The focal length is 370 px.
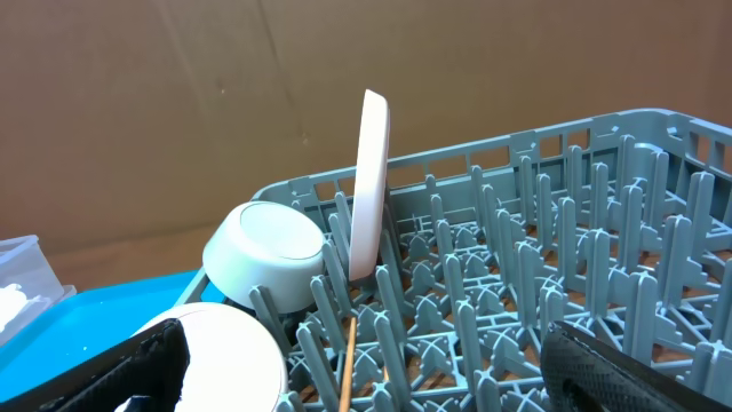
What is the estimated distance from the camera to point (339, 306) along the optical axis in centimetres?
36.3

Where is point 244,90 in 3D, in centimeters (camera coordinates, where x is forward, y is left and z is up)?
(57.4, 18.4, 17.6)

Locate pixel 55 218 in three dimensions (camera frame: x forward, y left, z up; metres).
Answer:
(0.726, 0.608, -0.027)

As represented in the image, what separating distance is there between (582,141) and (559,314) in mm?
313

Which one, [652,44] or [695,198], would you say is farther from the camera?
[652,44]

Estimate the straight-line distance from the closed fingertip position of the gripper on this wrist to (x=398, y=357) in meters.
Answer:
0.167

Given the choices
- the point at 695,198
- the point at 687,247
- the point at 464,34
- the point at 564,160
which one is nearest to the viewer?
the point at 687,247

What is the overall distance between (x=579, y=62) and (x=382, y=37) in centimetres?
27.9

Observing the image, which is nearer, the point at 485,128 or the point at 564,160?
the point at 564,160

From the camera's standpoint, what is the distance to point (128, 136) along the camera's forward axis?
62.7 cm

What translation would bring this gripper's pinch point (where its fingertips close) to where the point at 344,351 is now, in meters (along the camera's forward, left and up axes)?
(0.222, 0.015, -0.091)

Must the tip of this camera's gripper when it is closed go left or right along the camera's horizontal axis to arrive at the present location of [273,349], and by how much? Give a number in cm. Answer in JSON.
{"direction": "left", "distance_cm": 5.9}

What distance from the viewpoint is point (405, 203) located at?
1.583 feet

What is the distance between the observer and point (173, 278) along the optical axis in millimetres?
518

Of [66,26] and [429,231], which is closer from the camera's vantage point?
[429,231]

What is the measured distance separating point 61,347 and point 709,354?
23.90 inches

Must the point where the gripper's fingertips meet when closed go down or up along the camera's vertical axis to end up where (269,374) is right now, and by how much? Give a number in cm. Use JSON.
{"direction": "down", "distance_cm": 7.2}

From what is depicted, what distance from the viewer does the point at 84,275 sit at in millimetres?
635

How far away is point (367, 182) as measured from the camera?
28.5 cm

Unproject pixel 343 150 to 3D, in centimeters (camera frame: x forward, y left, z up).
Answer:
(60.4, 3.1, 8.7)

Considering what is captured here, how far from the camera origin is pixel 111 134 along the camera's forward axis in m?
0.628

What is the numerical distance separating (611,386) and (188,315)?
0.777ft

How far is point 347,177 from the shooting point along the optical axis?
1.580 feet

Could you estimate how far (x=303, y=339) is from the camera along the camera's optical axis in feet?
0.805

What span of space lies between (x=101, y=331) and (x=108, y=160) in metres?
0.330

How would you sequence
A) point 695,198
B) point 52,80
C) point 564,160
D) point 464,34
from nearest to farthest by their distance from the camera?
point 695,198, point 564,160, point 464,34, point 52,80
